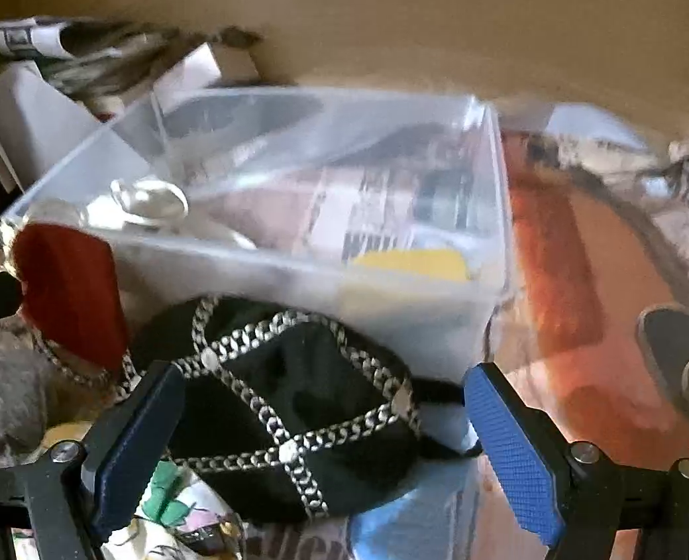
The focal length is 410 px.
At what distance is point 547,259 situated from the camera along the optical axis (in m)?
0.230

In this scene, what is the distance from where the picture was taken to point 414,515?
13.4 cm

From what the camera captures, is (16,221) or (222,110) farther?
(222,110)

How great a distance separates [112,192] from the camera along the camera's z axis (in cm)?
20.0

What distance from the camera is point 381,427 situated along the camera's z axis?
0.136 m

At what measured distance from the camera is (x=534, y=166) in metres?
0.323

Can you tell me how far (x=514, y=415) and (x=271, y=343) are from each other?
0.269ft

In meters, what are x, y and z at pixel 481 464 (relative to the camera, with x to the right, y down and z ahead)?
(0.056, 0.075, 0.147)

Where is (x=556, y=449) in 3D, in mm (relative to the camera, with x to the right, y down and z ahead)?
(45, 36, 72)

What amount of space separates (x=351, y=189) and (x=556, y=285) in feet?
0.511

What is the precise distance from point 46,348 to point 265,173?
210mm

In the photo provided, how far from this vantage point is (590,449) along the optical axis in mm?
70

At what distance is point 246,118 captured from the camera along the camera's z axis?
28.0 centimetres

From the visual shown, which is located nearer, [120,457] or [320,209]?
[120,457]

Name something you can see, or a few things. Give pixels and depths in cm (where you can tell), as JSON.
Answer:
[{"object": "clear plastic box", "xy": [485, 247]}, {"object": "black chain-patterned pouch", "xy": [293, 408]}, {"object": "blue book", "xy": [414, 559], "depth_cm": 12.1}, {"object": "yellow sponge", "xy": [417, 262]}, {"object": "floral cloth", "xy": [182, 547], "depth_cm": 9.7}]

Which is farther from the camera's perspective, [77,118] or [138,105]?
[77,118]

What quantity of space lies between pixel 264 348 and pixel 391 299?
4.6cm

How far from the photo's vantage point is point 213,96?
263mm
